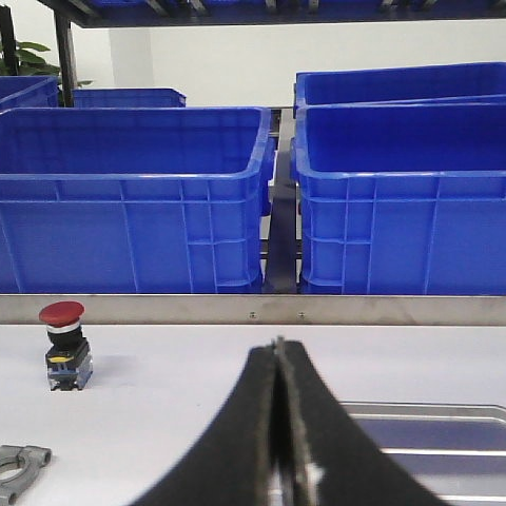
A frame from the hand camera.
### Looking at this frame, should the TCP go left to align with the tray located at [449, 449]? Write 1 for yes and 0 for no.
0

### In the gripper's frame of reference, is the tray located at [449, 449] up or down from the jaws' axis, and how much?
down: 21.4 cm

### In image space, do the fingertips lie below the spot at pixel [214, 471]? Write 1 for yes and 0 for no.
0

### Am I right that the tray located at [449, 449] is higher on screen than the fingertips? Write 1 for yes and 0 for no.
0

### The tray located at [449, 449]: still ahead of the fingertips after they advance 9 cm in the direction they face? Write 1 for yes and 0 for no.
1

